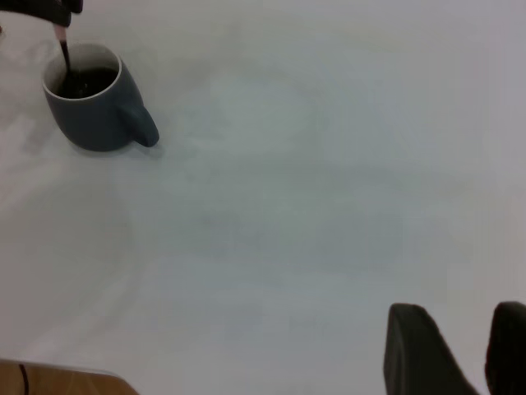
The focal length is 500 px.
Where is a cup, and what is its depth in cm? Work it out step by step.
Position in the image: (94, 115)
Edges: (69, 47), (117, 149)
Size in the image = √((117 − 69)² + (149 − 47)²) = 113 px
Physical size ≈ 11.9 cm
Depth = focal length × physical size / size in the image = 500 × 11.9 / 113 = 52.7 cm
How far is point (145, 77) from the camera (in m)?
0.620
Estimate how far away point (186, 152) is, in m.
0.569
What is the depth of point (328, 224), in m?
0.526
